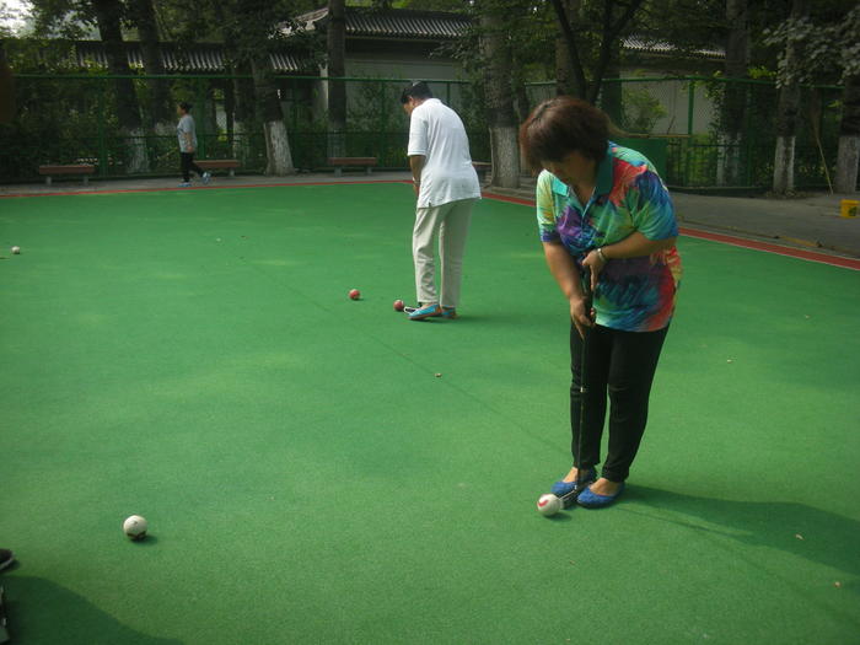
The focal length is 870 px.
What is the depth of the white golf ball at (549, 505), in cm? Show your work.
Edges: (536, 505), (563, 505)
True size ~ 9.2 cm
Size in pixels = 563 - 536 = 27 px
Depth = focal length * true size / size in pixels = 870 * 9.2 / 27 = 296.4 cm
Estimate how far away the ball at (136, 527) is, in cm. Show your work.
Edges: (135, 514), (135, 540)
True size ~ 8.5 cm
Size in pixels = 540 - 514 = 26 px
Depth = focal length * true size / size in pixels = 870 * 8.5 / 26 = 284.4 cm
